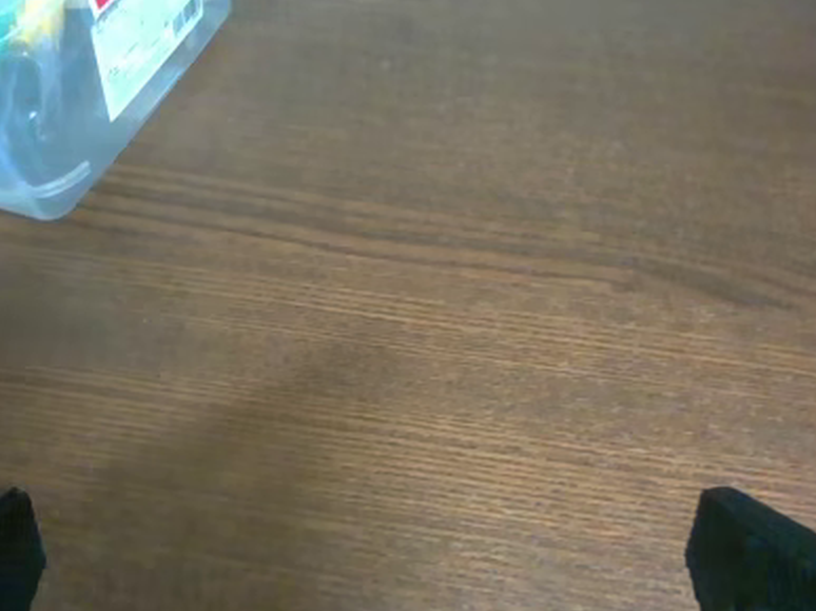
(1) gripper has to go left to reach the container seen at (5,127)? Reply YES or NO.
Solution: YES
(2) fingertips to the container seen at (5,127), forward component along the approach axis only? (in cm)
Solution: Approx. 14.4cm.
